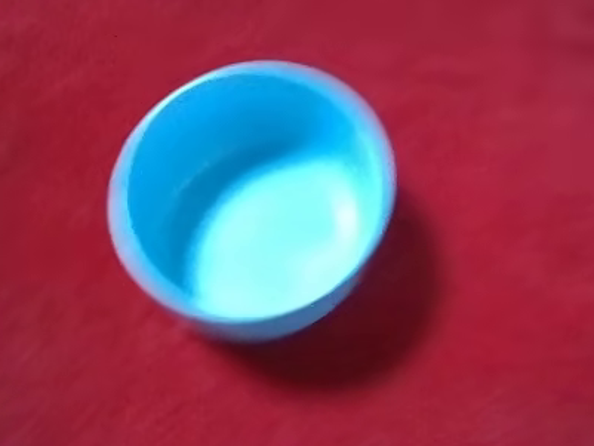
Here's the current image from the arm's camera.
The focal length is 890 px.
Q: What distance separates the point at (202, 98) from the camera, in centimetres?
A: Depth: 40.2 cm.
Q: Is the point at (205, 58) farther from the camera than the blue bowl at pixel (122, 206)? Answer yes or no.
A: Yes
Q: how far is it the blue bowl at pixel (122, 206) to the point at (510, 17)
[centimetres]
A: Somewhere around 23.2 cm.
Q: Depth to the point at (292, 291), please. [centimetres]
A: 40.9 cm.
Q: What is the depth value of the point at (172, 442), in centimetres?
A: 38.8 cm or so.
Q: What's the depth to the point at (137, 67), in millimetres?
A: Somewhere near 463 mm.
